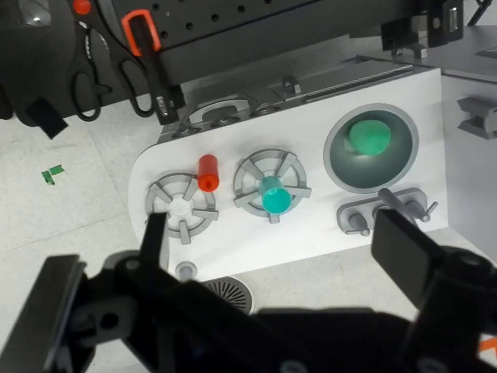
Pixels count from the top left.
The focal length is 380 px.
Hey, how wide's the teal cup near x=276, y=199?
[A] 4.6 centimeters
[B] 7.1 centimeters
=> A
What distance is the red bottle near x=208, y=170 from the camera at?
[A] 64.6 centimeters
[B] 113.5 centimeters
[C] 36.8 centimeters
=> A
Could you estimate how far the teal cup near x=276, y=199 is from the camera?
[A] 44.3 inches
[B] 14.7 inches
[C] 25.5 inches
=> C
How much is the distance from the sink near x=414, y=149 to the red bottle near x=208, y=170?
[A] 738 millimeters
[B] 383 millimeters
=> B
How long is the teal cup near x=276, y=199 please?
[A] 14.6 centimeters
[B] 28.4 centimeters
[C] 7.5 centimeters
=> C
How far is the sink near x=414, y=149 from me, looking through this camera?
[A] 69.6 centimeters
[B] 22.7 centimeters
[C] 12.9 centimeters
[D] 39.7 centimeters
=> A
